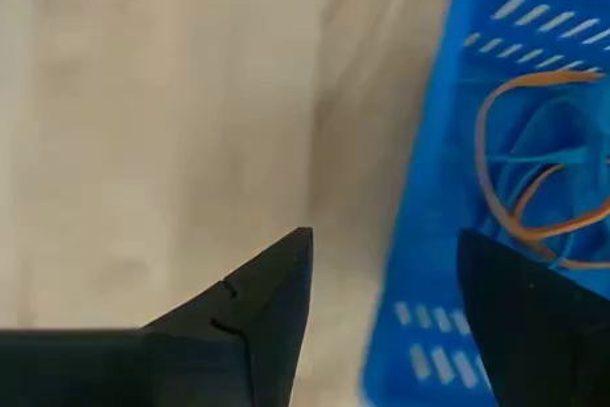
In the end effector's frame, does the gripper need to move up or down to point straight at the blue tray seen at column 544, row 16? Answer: up
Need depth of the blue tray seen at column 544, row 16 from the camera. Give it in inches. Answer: 4.6
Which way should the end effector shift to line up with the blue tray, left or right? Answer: right
